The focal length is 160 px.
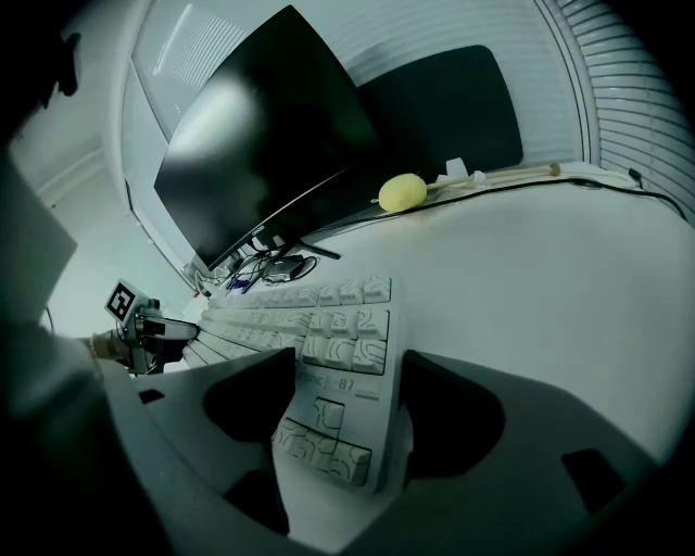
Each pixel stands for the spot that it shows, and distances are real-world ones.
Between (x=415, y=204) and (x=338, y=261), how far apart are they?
169 mm

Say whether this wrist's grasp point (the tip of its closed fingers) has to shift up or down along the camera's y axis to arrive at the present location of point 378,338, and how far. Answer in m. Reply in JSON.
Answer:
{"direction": "up", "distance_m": 0.019}

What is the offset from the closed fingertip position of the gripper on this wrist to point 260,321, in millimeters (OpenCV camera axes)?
(-63, -15, 12)

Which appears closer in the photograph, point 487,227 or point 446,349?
point 446,349

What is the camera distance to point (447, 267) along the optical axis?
6.09 inches

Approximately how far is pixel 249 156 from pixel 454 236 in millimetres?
375

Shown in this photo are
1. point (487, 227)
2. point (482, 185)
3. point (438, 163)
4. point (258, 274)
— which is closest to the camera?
point (487, 227)

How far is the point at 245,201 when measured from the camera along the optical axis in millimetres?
304

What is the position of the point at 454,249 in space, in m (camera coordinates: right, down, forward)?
(0.121, -0.028, 0.167)

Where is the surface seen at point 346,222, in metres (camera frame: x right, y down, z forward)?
(-0.003, -0.128, 0.392)

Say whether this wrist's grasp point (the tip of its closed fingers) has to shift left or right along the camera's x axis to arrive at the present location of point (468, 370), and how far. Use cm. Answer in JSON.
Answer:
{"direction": "right", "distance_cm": 5.4}

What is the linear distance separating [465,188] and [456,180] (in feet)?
0.069

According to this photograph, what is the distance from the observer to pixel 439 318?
12.3 centimetres

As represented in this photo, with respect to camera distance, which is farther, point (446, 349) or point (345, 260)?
point (345, 260)

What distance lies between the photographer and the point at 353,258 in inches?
10.32

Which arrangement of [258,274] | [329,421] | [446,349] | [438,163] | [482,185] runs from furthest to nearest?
[258,274], [438,163], [482,185], [446,349], [329,421]

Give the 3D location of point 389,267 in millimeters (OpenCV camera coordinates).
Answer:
(52, -8, 204)

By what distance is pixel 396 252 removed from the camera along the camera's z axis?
21.8 centimetres

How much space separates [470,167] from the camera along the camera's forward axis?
0.810ft

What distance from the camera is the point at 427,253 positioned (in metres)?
0.187

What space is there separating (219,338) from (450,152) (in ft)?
1.491

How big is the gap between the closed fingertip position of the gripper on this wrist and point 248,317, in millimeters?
84

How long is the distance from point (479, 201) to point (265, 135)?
37.8 centimetres

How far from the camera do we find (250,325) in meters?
0.123

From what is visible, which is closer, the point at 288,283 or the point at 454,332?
the point at 454,332

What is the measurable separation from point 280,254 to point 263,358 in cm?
40.5

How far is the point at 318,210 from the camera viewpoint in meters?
0.415
